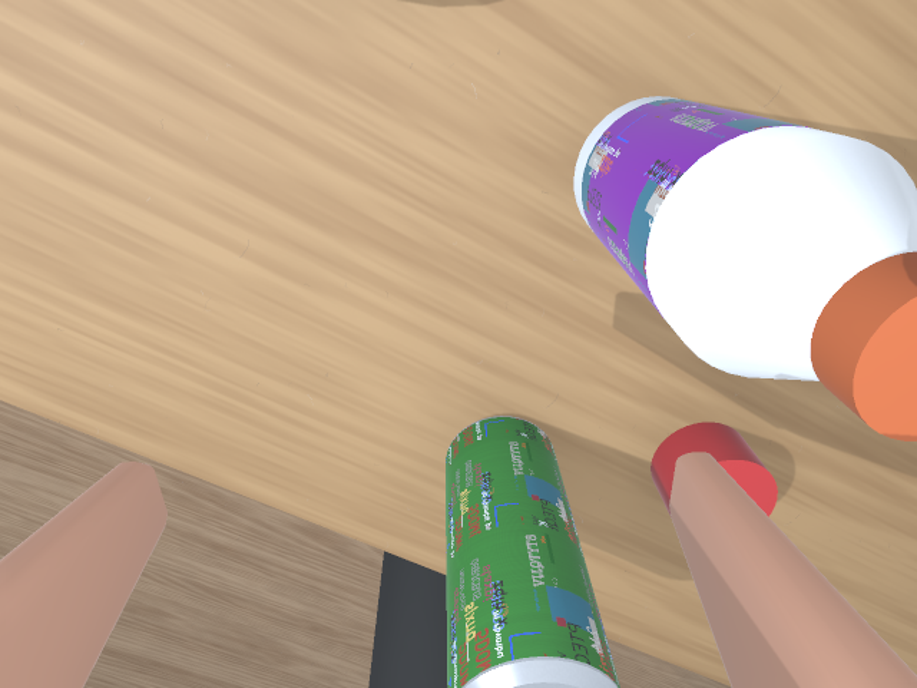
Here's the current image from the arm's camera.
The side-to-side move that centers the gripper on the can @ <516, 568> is 1.0 in to the right.
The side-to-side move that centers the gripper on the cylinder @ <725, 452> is 4.9 in to the right.
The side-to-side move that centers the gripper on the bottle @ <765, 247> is 2.7 in to the right.
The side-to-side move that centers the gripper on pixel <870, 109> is 6.4 in to the right.
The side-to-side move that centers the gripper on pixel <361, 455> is 1.7 in to the left.
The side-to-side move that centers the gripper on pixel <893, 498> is 9.1 in to the right.
